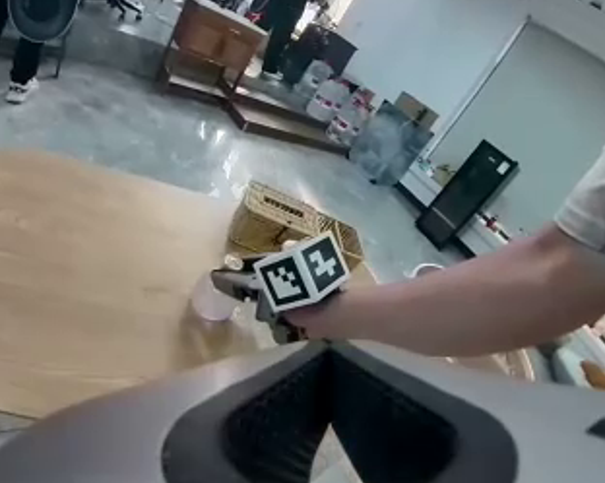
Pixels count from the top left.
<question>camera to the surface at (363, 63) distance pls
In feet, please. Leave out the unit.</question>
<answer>11.6</answer>
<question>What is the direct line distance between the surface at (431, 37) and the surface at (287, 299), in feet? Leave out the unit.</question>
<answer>13.0</answer>
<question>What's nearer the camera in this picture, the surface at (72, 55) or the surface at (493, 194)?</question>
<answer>surface at (72, 55)</answer>
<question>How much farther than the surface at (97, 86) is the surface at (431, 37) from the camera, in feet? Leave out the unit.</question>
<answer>4.1</answer>
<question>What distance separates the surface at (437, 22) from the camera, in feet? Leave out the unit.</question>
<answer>9.1</answer>
